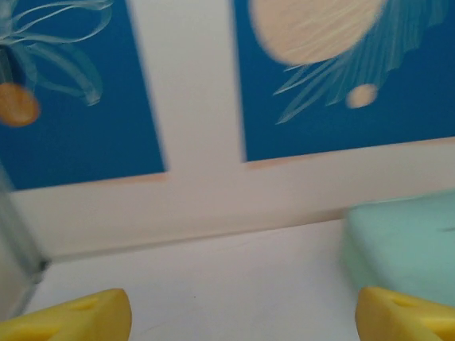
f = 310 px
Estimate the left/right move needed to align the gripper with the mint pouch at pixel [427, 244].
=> right: 0.23 m
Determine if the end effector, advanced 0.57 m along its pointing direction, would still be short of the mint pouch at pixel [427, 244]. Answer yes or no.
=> no
